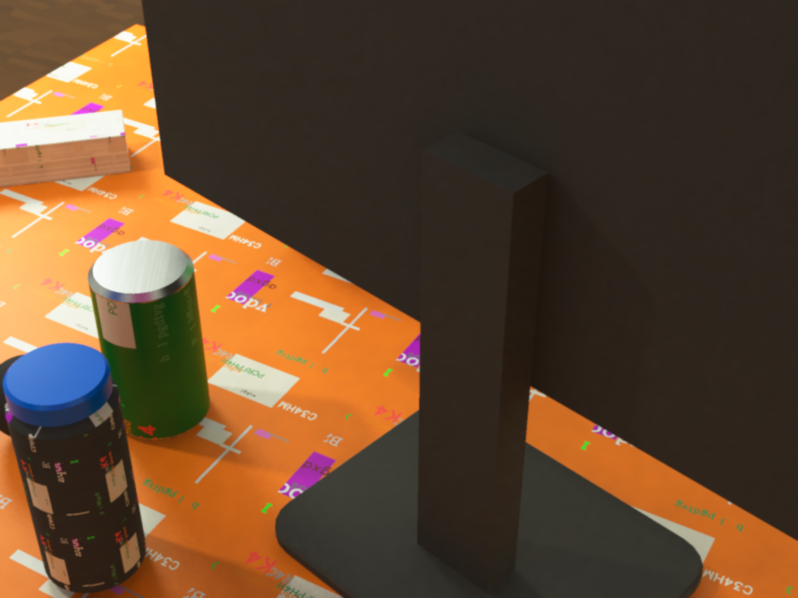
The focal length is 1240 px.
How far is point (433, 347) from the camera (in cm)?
64.2
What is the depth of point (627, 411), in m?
0.599
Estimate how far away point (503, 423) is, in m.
0.635
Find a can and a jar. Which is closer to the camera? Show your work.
Can: pixel (151, 336), depth: about 77.0 cm
Jar: pixel (75, 466), depth: about 65.7 cm
Depths: 65.7 < 77.0
Closer to the camera: jar
